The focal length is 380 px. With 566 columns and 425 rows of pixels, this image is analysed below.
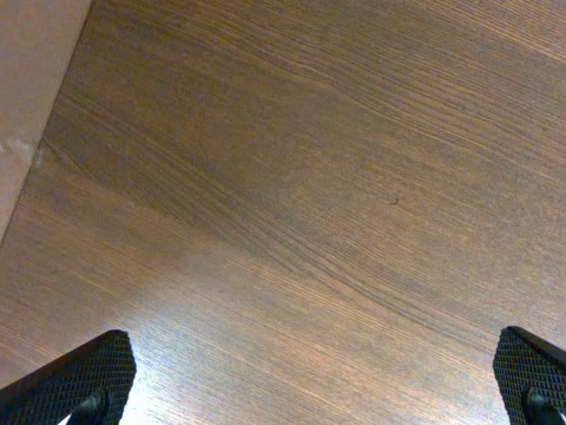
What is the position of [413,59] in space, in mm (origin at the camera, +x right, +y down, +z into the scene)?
(121, -142, 345)

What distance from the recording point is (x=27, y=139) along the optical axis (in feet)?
1.34

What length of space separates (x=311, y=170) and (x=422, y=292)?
0.507 feet

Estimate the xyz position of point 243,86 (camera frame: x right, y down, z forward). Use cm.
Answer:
(-3.8, -12.2, 37.7)

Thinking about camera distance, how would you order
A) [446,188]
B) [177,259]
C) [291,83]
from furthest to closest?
[177,259] > [291,83] > [446,188]

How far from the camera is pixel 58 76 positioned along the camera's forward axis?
16.19 inches

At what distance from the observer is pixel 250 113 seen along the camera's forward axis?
0.38 metres

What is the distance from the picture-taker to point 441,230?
1.123 feet

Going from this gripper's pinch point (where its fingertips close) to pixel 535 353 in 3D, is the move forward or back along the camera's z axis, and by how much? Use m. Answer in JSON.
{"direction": "back", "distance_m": 0.020}

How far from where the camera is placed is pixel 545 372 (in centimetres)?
7.1

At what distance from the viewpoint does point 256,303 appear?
378 mm

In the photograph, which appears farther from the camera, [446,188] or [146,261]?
[146,261]

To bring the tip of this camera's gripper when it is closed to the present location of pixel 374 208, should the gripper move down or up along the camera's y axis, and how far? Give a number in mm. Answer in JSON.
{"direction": "up", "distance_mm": 38}

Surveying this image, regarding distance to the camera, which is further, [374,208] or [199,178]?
[199,178]

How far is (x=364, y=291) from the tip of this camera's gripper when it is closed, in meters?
0.27

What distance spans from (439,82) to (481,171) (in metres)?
0.09

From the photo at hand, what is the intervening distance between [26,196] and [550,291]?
20.75 inches

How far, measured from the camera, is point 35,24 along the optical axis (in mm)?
369

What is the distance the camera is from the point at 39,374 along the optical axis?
0.07 meters

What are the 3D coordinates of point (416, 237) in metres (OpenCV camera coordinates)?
(0.125, 0.024, 0.347)

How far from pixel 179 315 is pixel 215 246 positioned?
80 millimetres

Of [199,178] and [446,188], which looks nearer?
[446,188]

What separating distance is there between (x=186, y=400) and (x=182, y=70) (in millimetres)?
331

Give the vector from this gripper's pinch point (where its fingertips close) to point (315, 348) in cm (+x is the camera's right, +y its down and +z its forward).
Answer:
(2.4, 9.7, 27.2)

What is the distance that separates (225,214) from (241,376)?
0.526 ft

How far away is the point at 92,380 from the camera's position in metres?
0.08

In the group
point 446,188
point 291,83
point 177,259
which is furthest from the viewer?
point 177,259
